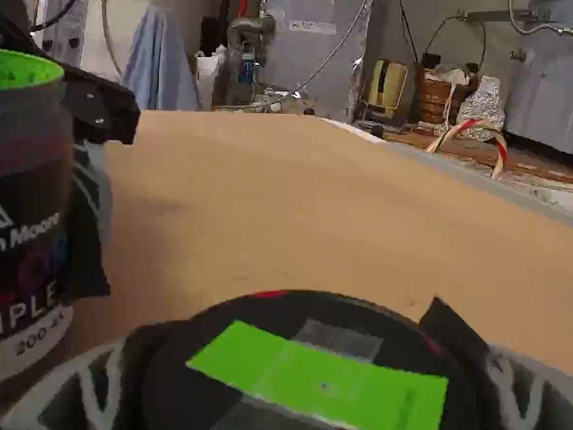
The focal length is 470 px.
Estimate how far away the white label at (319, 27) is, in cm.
154.2
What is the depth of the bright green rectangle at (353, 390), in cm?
9.4
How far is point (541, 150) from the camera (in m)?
1.477
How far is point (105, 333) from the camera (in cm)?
14.1
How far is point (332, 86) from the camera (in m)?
1.514
